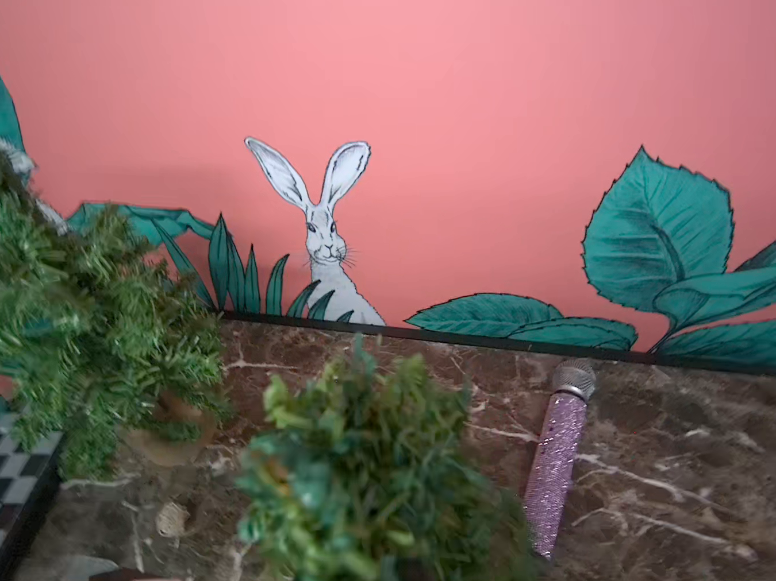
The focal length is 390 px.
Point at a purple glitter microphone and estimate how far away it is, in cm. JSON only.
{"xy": [574, 377], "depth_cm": 49.0}
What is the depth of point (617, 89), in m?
0.374
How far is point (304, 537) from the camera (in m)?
0.073
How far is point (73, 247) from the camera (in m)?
0.364
